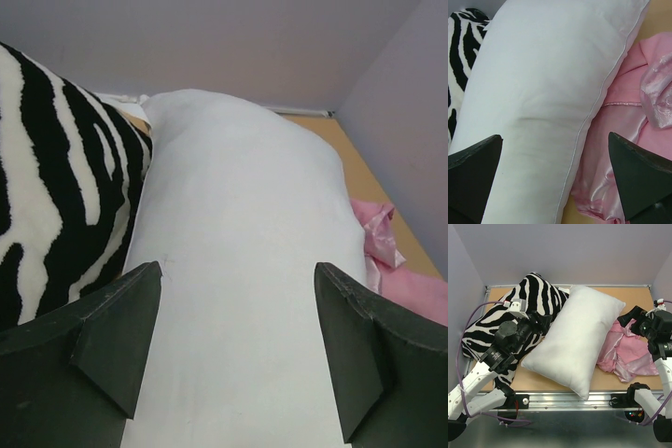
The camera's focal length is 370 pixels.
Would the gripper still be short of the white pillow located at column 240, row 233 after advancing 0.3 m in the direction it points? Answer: no
